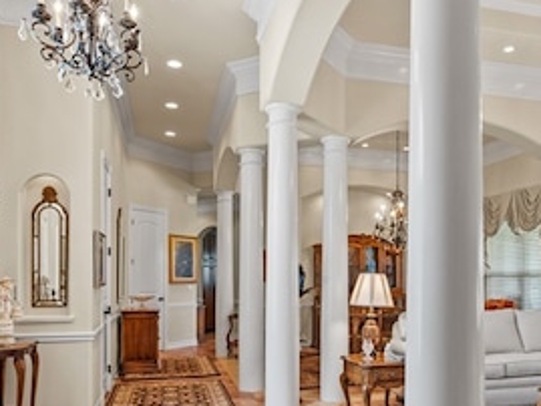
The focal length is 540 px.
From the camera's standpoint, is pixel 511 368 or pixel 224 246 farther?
pixel 224 246

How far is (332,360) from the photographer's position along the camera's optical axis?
565 centimetres

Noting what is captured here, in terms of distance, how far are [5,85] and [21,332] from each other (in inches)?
80.6

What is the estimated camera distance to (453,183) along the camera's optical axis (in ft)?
6.15

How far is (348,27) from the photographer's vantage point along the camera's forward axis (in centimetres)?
541

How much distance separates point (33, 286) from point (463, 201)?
4013mm

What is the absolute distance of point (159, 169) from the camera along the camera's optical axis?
9608 millimetres

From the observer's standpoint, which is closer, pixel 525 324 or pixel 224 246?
pixel 525 324

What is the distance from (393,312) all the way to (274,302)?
13.5 feet

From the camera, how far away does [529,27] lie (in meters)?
5.16

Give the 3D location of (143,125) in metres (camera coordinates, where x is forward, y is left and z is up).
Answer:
(8.42, 1.82, 1.06)

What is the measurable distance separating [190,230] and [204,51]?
4.87 meters

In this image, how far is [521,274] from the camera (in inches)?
317

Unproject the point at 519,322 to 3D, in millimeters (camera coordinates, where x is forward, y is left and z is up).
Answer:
(5479, -2708, -1301)

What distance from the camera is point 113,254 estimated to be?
6.74m

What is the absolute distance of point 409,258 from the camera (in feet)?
6.64

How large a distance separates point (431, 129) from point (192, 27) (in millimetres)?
3892

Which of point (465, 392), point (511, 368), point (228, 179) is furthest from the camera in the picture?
point (228, 179)

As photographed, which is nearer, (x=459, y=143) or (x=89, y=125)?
(x=459, y=143)

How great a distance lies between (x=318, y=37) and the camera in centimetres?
390

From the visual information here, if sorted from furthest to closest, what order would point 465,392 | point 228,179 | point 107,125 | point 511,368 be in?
point 228,179 → point 107,125 → point 511,368 → point 465,392

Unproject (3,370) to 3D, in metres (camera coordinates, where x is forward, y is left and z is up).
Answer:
(4.14, 2.02, -1.31)

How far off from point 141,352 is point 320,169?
12.4 ft
